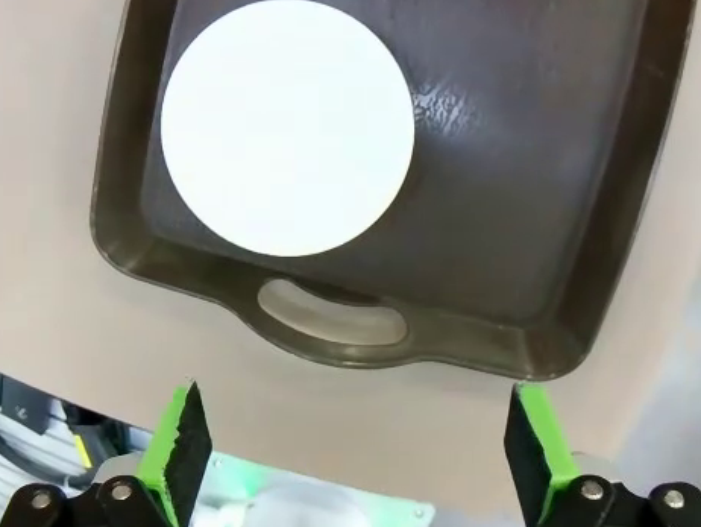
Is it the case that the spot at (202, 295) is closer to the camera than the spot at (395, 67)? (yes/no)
No

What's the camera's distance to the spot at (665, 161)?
About 0.280 metres

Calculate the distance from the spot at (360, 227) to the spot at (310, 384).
About 0.134 metres

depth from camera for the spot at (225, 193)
About 0.241 metres

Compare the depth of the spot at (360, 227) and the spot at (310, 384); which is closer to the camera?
The spot at (360, 227)

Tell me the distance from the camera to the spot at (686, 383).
About 1.326 metres

